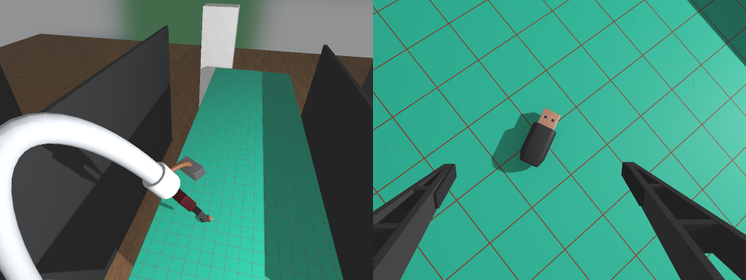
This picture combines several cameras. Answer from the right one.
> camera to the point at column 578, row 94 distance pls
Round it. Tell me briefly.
Roughly 21 cm from the viewpoint.
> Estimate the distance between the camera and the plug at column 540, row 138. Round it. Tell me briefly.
That's 19 cm.
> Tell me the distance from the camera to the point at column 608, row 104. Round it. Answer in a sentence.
The camera is 22 cm from the point at column 608, row 104.
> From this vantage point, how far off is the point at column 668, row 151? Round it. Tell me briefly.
It's about 22 cm away.
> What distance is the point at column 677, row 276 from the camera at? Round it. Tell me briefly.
It's about 20 cm away.
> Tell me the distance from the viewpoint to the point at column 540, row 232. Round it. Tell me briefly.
I'd say 19 cm.
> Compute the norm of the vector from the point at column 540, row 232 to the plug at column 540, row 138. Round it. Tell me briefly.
Around 6 cm, point to point.
